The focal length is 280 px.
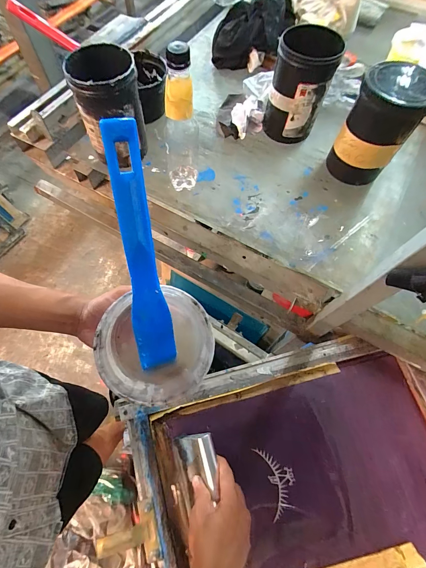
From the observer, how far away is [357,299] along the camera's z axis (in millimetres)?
382

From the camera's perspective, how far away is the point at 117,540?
0.420 meters

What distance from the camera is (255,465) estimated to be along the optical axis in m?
0.491

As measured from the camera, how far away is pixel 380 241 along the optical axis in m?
0.522

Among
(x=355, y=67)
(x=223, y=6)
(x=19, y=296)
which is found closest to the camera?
(x=19, y=296)

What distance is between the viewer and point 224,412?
0.525 m

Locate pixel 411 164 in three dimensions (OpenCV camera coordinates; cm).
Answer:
(40.0, -24.2, 59.9)

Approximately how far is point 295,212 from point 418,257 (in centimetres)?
27.9

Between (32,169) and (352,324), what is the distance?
1.802 meters

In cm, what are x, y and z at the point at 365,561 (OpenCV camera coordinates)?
(23.8, 43.8, 44.8)

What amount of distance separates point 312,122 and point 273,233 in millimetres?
259

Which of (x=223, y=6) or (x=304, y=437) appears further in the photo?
(x=223, y=6)

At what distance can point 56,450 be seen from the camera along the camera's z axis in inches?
18.49

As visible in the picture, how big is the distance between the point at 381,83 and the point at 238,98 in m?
0.301

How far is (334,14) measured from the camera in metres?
0.673

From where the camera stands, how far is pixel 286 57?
0.491m

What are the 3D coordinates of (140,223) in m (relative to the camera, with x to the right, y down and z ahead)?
(-0.071, -0.057, 0.263)

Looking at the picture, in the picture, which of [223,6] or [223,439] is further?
[223,6]

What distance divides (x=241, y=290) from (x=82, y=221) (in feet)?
4.093

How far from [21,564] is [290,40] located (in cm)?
91.4

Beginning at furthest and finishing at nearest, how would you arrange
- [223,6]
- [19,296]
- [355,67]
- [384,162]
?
[223,6], [355,67], [384,162], [19,296]

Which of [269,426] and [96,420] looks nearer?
[269,426]

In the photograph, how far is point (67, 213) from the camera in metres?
1.533
